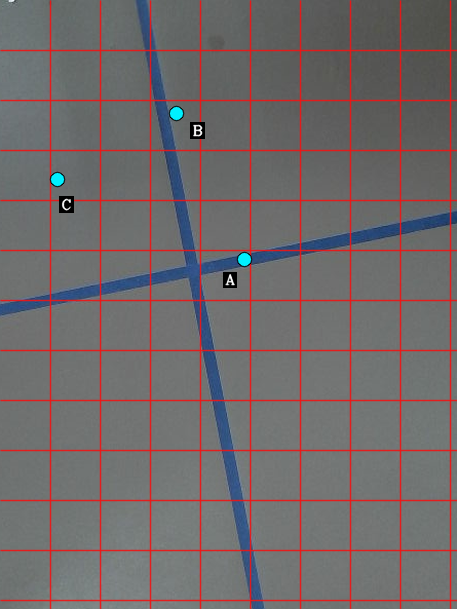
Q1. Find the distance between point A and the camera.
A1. Point A sits about 39.9cm away.

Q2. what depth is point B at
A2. Estimated at 40.5cm.

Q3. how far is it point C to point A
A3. Estimated: 17.6cm.

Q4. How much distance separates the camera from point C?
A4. It's about 41.2cm away.

